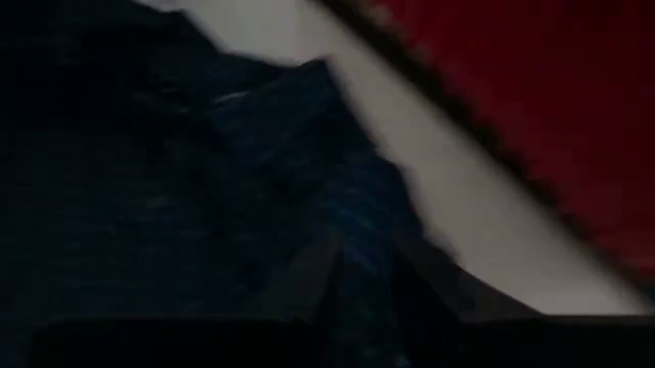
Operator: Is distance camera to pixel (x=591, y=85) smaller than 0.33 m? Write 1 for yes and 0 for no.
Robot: 1
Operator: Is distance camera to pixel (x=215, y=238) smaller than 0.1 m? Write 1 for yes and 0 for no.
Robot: 0
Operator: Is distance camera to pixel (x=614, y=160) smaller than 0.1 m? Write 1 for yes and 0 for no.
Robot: 0
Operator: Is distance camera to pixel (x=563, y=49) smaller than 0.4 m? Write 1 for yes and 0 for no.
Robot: 1
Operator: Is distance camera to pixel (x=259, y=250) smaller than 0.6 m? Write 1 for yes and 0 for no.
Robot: 1
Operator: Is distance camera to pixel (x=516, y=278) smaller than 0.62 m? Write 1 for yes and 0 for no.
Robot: 1
